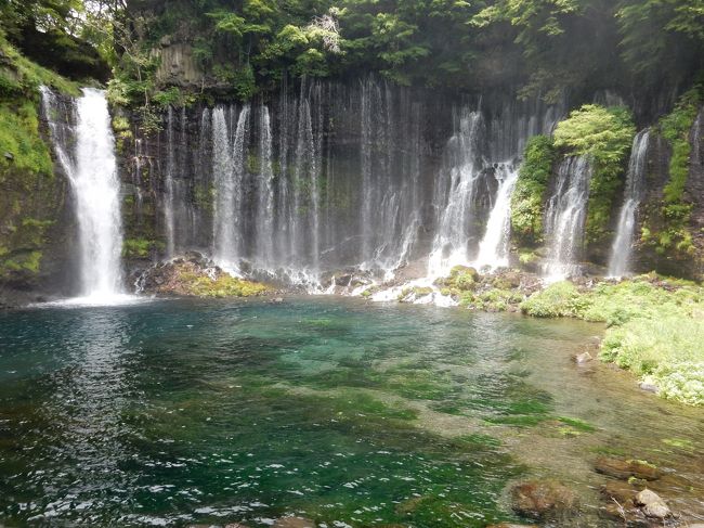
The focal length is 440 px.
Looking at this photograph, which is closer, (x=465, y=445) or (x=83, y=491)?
(x=83, y=491)

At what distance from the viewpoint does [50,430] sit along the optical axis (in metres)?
7.63

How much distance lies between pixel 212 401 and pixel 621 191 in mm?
25629

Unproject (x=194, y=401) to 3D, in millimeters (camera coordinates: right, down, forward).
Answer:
(-3307, 2886, 9203)

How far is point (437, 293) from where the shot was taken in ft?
85.1

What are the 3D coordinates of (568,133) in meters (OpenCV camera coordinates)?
(12.65, -7.61, 25.69)

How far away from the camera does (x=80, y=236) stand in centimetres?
2688

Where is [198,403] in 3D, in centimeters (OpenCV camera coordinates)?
(-318, 290, 910)

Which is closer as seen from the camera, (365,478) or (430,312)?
(365,478)

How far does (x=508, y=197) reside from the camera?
31.2 meters

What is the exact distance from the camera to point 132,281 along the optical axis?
94.7ft

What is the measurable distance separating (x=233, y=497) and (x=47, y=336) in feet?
43.7

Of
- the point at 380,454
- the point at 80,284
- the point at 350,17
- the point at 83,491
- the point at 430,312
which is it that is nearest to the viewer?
the point at 83,491

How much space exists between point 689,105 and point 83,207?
117 feet

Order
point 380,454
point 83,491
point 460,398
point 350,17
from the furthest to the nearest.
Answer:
point 350,17, point 460,398, point 380,454, point 83,491

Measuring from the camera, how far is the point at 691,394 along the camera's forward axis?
365 inches

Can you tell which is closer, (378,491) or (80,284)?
(378,491)

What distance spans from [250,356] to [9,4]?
90.8 feet

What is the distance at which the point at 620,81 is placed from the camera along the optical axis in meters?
30.0

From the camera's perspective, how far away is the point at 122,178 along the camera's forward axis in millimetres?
29500

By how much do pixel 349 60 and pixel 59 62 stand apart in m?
20.3

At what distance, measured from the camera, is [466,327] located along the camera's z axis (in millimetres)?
17688

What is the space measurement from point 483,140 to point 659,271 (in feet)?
59.0
